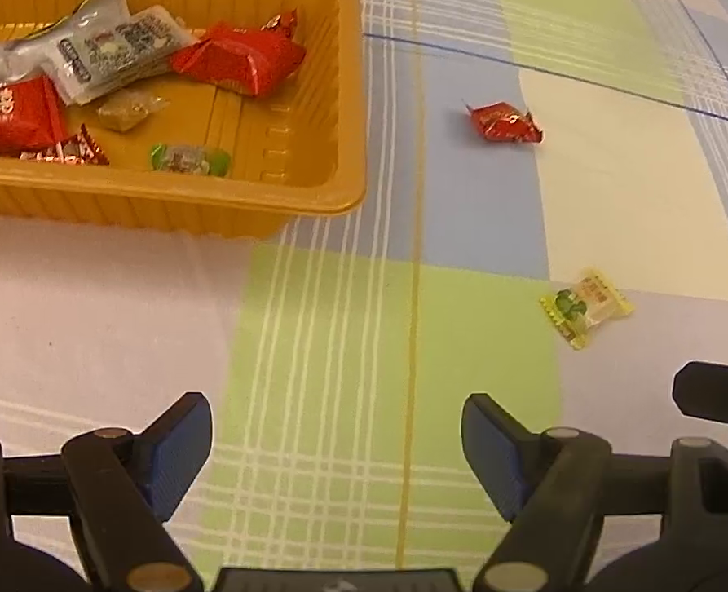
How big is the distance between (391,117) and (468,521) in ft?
0.744

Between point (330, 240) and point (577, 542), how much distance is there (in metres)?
0.237

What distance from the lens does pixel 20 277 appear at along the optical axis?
0.252 meters

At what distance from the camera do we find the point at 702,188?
369 millimetres

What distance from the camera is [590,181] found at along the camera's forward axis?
1.147 ft

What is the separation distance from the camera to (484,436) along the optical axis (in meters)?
0.122

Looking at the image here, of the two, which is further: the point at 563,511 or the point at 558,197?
the point at 558,197

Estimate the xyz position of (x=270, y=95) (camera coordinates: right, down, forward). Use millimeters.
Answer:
(-54, -115, 335)

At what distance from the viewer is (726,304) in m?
0.322

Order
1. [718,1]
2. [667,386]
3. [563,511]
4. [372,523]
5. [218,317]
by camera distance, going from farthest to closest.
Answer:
1. [718,1]
2. [667,386]
3. [218,317]
4. [372,523]
5. [563,511]

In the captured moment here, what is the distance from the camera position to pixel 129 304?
0.258 m

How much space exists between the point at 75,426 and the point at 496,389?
0.602 feet

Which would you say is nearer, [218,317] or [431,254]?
[218,317]

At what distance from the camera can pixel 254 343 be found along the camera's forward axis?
10.28 inches

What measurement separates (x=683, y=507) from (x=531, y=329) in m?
0.222

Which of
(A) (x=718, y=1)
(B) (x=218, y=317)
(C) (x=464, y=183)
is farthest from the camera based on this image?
(A) (x=718, y=1)

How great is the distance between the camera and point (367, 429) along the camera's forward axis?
0.251 meters

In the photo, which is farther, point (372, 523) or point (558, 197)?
point (558, 197)

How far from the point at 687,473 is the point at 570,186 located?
0.289 metres

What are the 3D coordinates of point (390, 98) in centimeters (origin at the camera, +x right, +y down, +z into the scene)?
(1.7, -11.9, 35.4)

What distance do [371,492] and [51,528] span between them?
0.128 m

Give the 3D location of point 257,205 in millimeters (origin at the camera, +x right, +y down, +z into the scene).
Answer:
(-39, -33, 218)

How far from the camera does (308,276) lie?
0.929 ft
